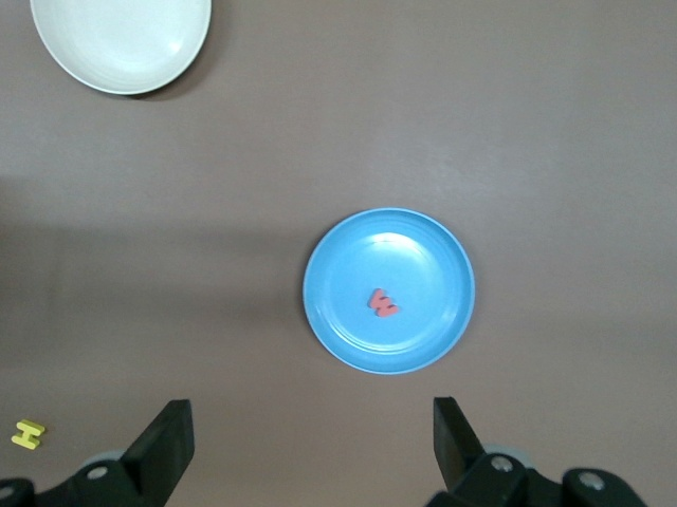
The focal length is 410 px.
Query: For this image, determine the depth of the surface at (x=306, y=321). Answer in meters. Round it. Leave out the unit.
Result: 0.51
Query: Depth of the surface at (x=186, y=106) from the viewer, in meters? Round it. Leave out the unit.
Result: 0.48
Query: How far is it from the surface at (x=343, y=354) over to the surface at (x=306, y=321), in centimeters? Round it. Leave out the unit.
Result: 6
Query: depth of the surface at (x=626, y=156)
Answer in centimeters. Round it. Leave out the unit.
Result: 48
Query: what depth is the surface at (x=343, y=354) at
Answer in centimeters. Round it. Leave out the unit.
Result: 49
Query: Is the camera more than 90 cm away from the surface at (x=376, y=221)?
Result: No
